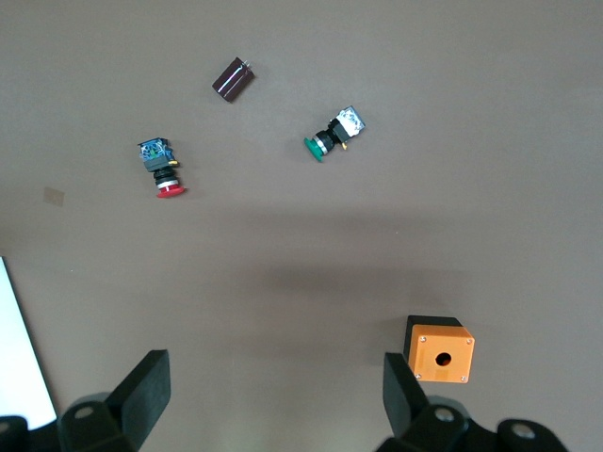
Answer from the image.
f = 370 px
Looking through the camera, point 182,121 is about 51.0 centimeters away.
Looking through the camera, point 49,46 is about 49.3 centimeters away.
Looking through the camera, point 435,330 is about 52.4 centimeters away.
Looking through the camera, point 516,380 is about 58.1 centimeters away.
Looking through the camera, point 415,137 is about 50.4 centimeters away.
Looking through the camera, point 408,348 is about 56.2 centimeters away.
